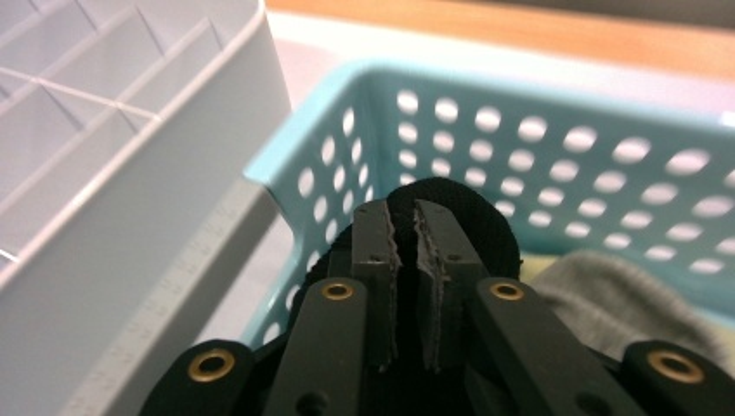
Q: At what distance from the camera does the spot at (80, 344) appear?
A: 137 millimetres
Q: Could you estimate how far the spot at (120, 172) is from the camera?
A: 129 millimetres
Q: Give the depth of the spot at (423, 117) relative to the camera.
A: 143 millimetres
